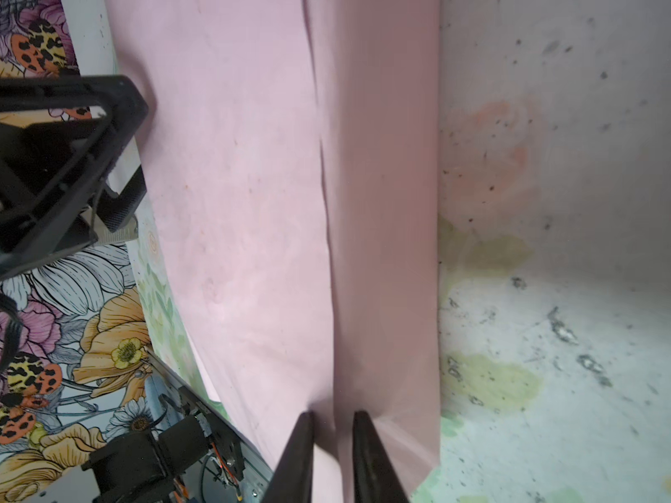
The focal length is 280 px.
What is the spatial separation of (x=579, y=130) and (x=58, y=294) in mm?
765

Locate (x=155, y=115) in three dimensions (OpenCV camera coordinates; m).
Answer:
(-0.077, -0.054, 0.123)

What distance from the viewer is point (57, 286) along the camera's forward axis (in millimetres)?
533

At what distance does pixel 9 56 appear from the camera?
494 millimetres

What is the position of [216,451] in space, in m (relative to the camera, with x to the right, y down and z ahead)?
(-0.179, 0.282, 0.407)

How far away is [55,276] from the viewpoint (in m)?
0.532

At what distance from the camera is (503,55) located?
10.8 cm

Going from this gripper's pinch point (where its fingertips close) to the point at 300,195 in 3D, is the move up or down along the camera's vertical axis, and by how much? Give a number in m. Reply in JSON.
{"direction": "up", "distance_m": 0.069}

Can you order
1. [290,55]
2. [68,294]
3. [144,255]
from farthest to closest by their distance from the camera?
[68,294] → [144,255] → [290,55]

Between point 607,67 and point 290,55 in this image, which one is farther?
point 607,67

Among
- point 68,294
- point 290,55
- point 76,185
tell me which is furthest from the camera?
point 68,294

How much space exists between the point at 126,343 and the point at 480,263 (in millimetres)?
749

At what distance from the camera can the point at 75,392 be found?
556 mm

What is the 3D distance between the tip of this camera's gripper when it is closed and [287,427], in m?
0.020

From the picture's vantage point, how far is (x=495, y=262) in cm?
12.3

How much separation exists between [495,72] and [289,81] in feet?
0.287

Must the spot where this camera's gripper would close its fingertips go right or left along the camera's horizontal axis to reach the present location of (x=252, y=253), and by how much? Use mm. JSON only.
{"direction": "left", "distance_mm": 27}

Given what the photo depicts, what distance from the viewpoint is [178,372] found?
1.642ft

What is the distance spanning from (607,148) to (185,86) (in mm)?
143

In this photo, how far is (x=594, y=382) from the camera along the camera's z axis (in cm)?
10.7

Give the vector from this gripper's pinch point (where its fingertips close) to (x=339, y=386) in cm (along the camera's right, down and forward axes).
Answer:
(0.3, -1.6, -0.6)

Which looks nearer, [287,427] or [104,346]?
[287,427]

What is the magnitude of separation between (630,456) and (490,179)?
0.368ft

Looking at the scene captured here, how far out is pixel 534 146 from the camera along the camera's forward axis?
0.107m

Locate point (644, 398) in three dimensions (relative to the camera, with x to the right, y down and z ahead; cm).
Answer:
(11.1, 4.9, 9.9)

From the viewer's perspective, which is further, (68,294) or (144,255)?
(68,294)

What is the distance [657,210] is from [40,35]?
0.838 meters
